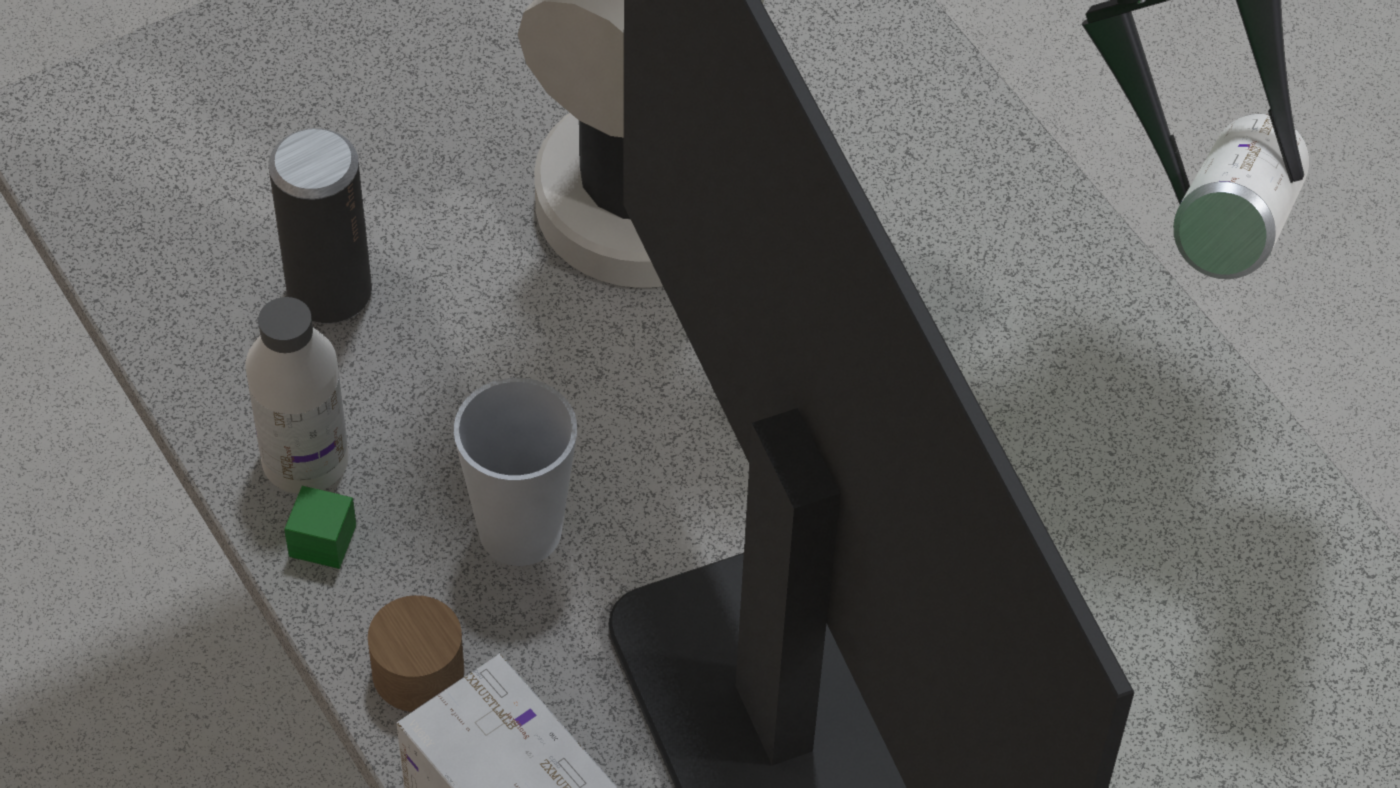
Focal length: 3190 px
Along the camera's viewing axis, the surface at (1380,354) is 9 ft out.
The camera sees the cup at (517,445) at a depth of 6 ft.
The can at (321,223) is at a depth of 6 ft.
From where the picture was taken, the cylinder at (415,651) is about 6 ft away.
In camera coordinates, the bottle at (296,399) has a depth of 6 ft.
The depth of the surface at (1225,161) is 6 ft.
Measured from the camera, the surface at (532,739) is 6 ft away.
